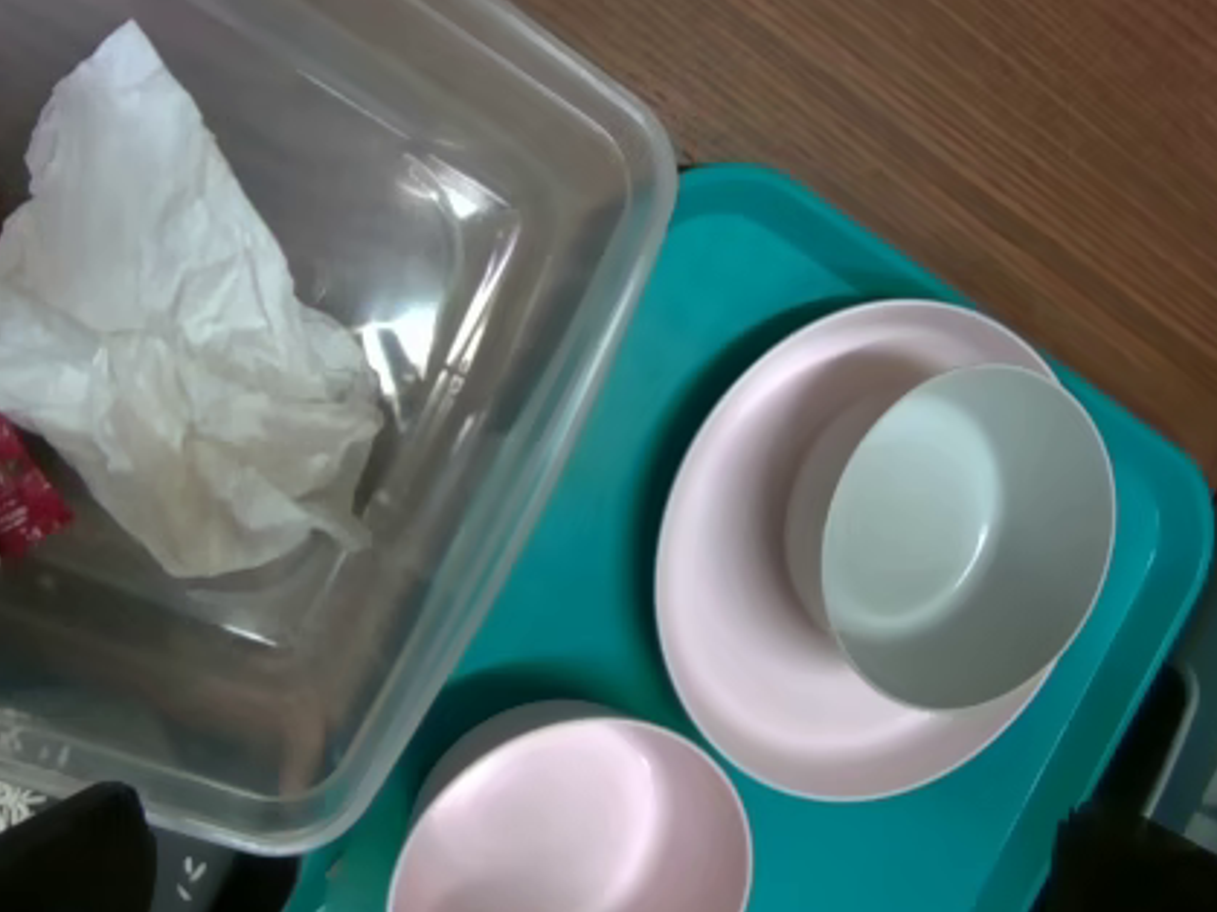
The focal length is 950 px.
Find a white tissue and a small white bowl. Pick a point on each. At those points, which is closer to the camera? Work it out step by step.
White tissue: at (129, 329), depth ≈ 24.1 cm
Small white bowl: at (576, 864), depth ≈ 33.9 cm
Comparison: 24.1 < 33.9
Closer to the camera: white tissue
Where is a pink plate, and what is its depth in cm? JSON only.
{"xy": [788, 713], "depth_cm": 35.9}
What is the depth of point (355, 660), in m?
0.302
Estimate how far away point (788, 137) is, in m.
0.326
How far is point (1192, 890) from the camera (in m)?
0.074
